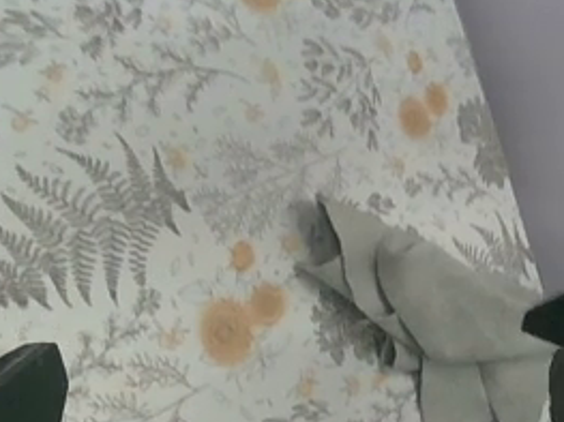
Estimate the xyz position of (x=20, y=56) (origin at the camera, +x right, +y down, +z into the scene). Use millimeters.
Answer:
(-157, -92, 518)

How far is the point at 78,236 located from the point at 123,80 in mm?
111

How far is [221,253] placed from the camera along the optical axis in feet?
1.90

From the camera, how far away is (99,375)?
0.50 m

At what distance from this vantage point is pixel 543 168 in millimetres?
828

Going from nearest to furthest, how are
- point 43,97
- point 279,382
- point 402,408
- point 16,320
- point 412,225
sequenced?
point 16,320 < point 43,97 < point 279,382 < point 402,408 < point 412,225

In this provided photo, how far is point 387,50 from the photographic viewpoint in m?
0.73

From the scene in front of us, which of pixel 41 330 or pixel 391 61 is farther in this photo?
pixel 391 61

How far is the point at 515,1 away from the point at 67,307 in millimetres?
540

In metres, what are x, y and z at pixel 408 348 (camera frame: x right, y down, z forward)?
(0.099, 0.108, 0.651)

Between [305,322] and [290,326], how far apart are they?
15 mm

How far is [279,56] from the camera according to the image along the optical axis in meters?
0.65

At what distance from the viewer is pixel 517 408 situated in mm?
721

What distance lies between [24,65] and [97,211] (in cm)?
9.7

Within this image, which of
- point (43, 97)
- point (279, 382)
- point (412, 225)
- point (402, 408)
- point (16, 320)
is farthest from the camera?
point (412, 225)

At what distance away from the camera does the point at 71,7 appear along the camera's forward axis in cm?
54.7

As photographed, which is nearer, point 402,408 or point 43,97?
point 43,97

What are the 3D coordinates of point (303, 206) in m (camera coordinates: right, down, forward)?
(0.017, -0.003, 0.636)

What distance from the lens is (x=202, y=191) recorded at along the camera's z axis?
0.58 meters

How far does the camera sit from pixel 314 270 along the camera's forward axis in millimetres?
627

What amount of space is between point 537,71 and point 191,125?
0.39 m

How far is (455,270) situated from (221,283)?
0.20 m

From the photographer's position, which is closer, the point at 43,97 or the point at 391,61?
the point at 43,97
